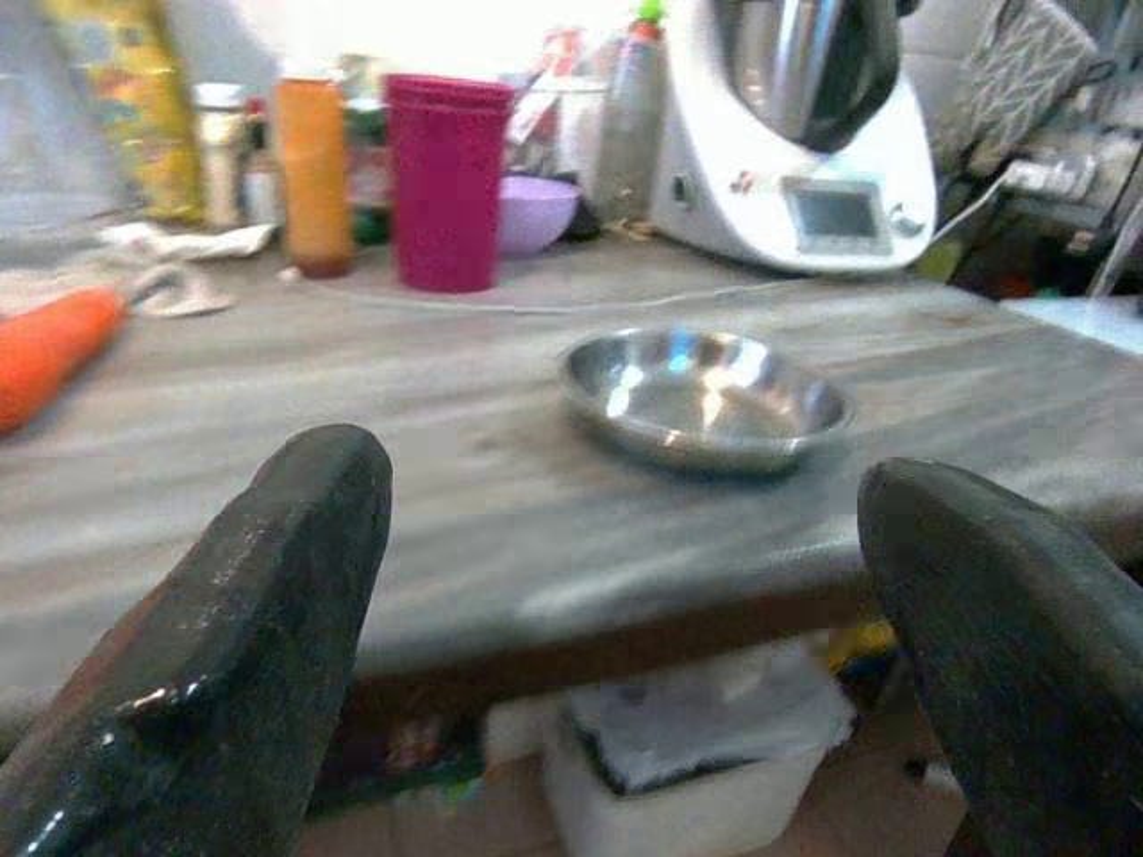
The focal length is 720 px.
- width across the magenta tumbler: 79mm
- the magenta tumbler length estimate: 158mm
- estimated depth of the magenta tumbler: 570mm
